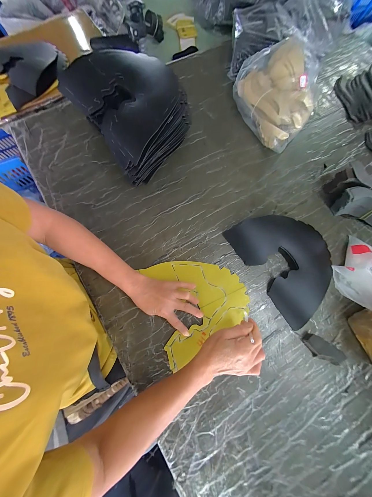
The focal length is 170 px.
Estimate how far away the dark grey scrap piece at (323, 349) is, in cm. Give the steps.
Opposite edges: (301, 337), (343, 361)
Actual size ≈ 10.6 cm
Size in pixels = √((343 − 301)² + (361 − 337)²) = 48 px
Distance = focal length × actual size / size in pixels = 170 × 10.6 / 48 = 37.5 cm
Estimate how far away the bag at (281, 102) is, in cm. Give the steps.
Opposite edges: (243, 120), (317, 61)
Actual size ≈ 26.8 cm
Size in pixels = √((317 − 243)² + (120 − 61)²) = 95 px
Distance = focal length × actual size / size in pixels = 170 × 26.8 / 95 = 48.0 cm
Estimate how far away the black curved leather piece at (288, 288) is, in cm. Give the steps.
Opposite edges: (232, 225), (306, 324)
Actual size ≈ 30.4 cm
Size in pixels = √((306 − 232)² + (324 − 225)²) = 124 px
Distance = focal length × actual size / size in pixels = 170 × 30.4 / 124 = 41.7 cm
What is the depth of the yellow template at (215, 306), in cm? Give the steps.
Opposite edges: (142, 269), (175, 372)
Actual size ≈ 25.3 cm
Size in pixels = √((175 − 142)² + (372 − 269)²) = 108 px
Distance = focal length × actual size / size in pixels = 170 × 25.3 / 108 = 39.8 cm
